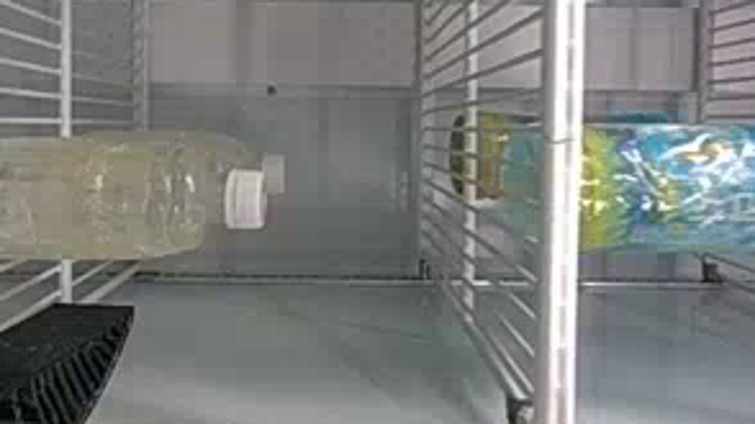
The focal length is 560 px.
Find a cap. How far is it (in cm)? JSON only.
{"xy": [247, 199], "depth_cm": 28.2}
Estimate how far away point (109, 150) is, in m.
0.282
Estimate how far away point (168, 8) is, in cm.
55.1
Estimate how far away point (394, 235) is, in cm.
58.1
